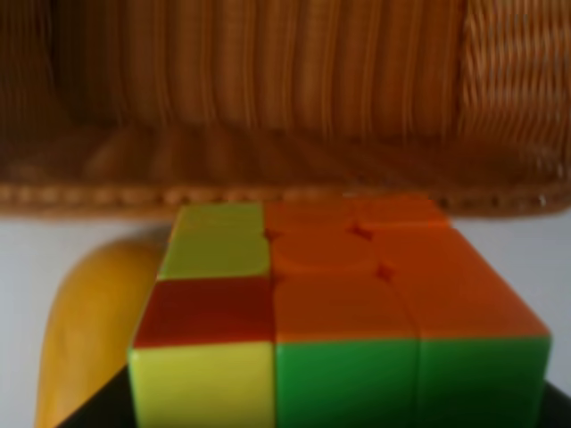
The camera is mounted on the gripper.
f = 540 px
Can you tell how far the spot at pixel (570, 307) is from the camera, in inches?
The spot at pixel (570, 307) appears at a camera distance of 14.0 in.
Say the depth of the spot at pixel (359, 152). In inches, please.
The estimated depth of the spot at pixel (359, 152) from the camera is 11.2 in.
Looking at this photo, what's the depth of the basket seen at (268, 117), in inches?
In this image, the depth of the basket seen at (268, 117) is roughly 11.9 in.
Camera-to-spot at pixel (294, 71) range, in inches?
From the viewpoint of this photo, the spot at pixel (294, 71) is 11.8 in away.
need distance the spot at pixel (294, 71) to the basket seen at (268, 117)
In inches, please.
Measured in 3D, the distance from the spot at pixel (294, 71) to the basket seen at (268, 117) is 1.1 in.
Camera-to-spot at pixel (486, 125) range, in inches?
The spot at pixel (486, 125) appears at a camera distance of 11.8 in.
